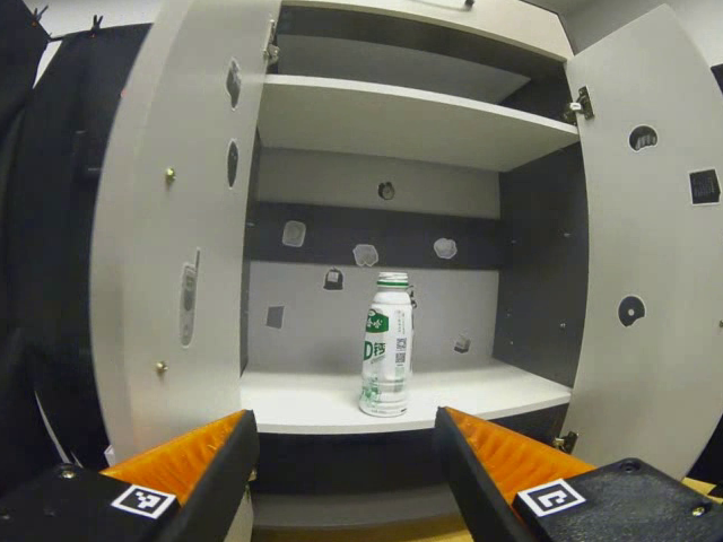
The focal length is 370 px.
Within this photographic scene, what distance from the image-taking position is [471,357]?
722 millimetres

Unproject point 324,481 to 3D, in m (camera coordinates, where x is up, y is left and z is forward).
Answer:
(-0.408, 0.057, 0.515)

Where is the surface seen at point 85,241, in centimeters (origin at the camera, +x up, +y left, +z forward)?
(6.3, 63.7, 65.6)

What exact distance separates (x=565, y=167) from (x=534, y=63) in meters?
0.217

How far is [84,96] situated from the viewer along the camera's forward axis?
627 mm

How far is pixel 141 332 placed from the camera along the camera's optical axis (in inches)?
4.80

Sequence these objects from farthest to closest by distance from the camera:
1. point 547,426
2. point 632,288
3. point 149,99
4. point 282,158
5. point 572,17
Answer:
point 572,17 > point 282,158 > point 547,426 > point 632,288 > point 149,99

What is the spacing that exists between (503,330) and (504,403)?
26.6 cm

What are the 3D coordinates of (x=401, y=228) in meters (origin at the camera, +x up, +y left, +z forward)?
(0.091, -0.077, 0.685)

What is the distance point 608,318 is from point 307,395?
434 millimetres

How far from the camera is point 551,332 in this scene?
0.541m

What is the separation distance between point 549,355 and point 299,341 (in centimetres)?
44.4

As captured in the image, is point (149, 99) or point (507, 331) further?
point (507, 331)

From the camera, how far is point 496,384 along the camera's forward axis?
543 mm

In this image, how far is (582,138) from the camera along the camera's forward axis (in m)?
0.442

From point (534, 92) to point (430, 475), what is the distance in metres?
0.812

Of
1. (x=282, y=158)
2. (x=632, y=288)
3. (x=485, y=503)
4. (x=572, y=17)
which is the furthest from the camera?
(x=572, y=17)

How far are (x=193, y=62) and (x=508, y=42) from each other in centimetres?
52.3

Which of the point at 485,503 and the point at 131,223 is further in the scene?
the point at 131,223

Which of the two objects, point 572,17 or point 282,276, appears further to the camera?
point 572,17

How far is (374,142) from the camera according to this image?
1.917 feet

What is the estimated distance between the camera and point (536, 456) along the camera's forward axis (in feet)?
0.325

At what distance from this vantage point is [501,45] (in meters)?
0.443
